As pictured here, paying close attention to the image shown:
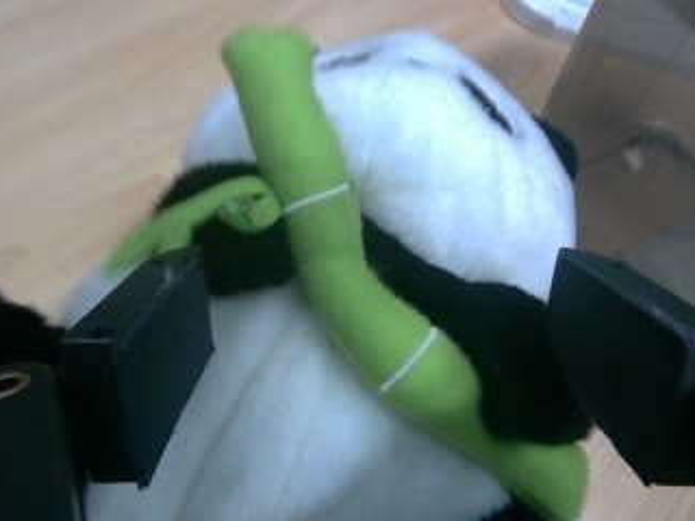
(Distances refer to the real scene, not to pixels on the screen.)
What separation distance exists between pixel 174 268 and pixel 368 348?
1.49 inches

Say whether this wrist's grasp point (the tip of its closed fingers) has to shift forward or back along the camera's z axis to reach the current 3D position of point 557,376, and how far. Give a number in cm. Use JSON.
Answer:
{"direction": "back", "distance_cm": 2.1}

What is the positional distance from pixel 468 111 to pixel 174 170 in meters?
0.163

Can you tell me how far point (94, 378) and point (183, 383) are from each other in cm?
2.0

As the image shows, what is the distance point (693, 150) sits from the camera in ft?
0.550

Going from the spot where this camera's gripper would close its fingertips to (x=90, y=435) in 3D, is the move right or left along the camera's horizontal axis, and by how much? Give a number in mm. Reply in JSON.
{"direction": "left", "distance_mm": 41}

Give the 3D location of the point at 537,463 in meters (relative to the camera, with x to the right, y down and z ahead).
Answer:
(0.034, 0.036, 0.084)

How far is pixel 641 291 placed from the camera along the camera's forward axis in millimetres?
77

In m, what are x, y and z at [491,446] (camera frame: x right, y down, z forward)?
(0.026, 0.034, 0.086)

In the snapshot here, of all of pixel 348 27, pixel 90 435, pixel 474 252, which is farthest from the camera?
pixel 348 27

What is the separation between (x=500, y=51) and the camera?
31.9 cm

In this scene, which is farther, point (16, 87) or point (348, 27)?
point (348, 27)

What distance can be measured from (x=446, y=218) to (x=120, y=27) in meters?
0.272

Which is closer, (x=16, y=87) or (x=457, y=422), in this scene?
(x=457, y=422)

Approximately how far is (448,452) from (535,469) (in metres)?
0.016

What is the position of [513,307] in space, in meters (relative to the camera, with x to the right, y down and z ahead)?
(0.036, 0.010, 0.103)

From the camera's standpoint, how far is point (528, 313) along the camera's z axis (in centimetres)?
10.2

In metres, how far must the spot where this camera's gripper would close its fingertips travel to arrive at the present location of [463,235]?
0.033

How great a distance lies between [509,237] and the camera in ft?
0.433

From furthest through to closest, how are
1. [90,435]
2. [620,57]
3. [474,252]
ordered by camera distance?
[620,57] → [474,252] → [90,435]

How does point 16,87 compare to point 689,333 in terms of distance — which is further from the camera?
point 16,87

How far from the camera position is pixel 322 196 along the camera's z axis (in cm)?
9.0

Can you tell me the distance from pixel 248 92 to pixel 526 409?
8.2cm

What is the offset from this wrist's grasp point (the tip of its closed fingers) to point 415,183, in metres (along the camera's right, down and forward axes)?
(0.012, -0.028, 0.014)

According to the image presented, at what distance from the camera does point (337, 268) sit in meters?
0.091

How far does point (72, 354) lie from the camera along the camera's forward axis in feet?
0.199

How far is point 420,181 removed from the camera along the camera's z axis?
0.421ft
